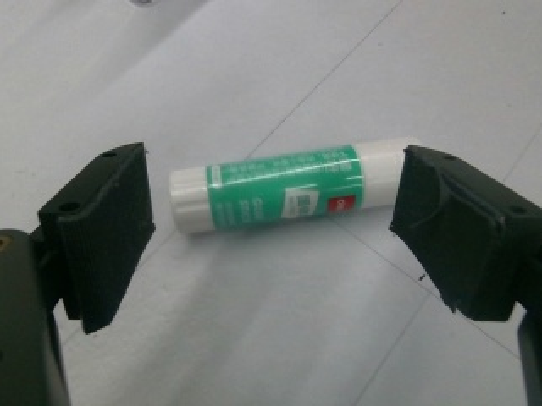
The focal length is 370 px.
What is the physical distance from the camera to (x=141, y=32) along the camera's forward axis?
199 mm

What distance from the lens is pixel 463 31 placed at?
0.661 feet

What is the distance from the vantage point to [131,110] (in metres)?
0.178

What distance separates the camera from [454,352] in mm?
136

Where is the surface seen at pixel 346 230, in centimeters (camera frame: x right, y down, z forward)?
(3.1, 1.2, 15.4)

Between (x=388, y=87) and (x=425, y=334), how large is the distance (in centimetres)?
11.6

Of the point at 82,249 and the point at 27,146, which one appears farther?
the point at 27,146

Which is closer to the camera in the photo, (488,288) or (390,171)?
(488,288)

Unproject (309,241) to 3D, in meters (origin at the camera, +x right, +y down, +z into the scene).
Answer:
(0.015, 0.016, 0.152)

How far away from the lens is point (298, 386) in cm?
13.1

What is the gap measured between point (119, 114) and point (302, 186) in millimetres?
104

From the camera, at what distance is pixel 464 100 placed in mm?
182

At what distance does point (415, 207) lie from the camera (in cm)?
10.1

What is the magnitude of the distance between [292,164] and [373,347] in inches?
2.88

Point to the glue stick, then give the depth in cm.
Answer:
(288, 183), 13.5 cm

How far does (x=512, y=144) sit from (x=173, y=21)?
0.184 metres

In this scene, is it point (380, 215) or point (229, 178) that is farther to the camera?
point (380, 215)

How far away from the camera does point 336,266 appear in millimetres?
148
